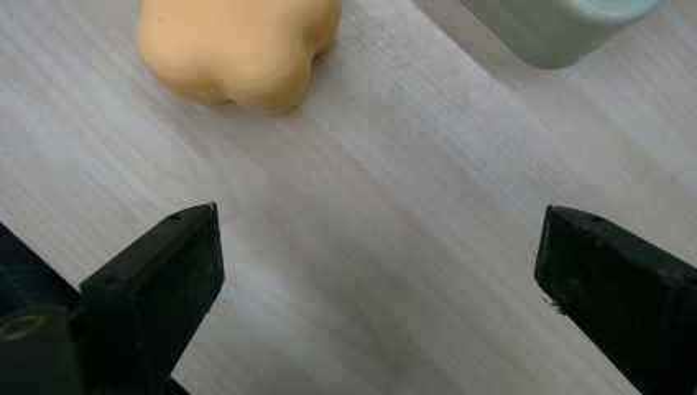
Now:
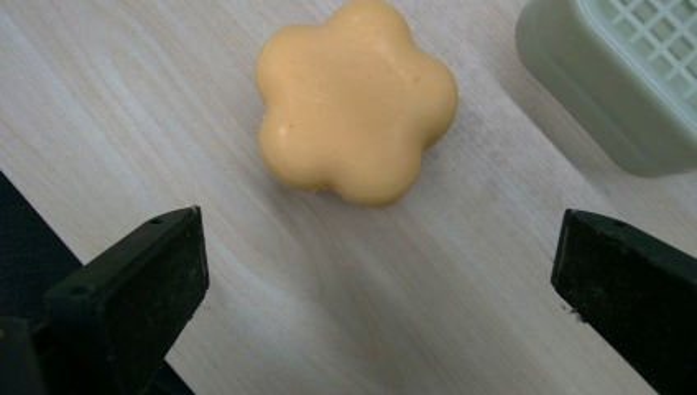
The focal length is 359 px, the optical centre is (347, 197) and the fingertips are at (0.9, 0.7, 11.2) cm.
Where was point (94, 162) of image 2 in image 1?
out of view
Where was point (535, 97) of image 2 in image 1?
out of view
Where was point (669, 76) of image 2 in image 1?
out of view
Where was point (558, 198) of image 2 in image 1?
[465, 96]
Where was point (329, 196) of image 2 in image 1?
[231, 111]
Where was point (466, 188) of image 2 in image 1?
[372, 93]
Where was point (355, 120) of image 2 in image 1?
[226, 7]
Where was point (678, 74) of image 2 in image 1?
out of view
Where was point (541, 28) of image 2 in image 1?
out of view
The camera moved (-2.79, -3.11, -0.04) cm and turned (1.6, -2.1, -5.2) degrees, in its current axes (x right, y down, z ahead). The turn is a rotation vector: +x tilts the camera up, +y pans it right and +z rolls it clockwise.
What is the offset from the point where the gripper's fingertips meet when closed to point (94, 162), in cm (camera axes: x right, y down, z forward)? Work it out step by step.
Same point in image 1: out of view, so can't triangulate
Estimated depth ≈ 14.0 cm
Right of the camera = (x - centre x) * depth / focal length = (94 - 347) * 14.0 / 359 = -9.9 cm
Down from the camera = (y - centre y) * depth / focal length = (162 - 197) * 14.0 / 359 = -1.4 cm
Offset = (right, down, depth) - fingertips = (-9.9, -1.4, 14.0) - (0.9, 0.7, 11.2) = (-10.8, -2.1, 2.8) cm
Is that point where the fingertips would close? no
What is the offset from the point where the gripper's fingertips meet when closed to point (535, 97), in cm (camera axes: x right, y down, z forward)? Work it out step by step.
Same point in image 1: out of view, so can't triangulate
Estimated depth ≈ 13.8 cm
Right of the camera = (x - centre x) * depth / focal length = (535 - 347) * 13.8 / 359 = 7.2 cm
Down from the camera = (y - centre y) * depth / focal length = (97 - 197) * 13.8 / 359 = -3.8 cm
Offset = (right, down, depth) - fingertips = (7.2, -3.8, 13.8) - (0.9, 0.7, 11.2) = (6.3, -4.5, 2.6) cm
Is that point where the fingertips would close? no
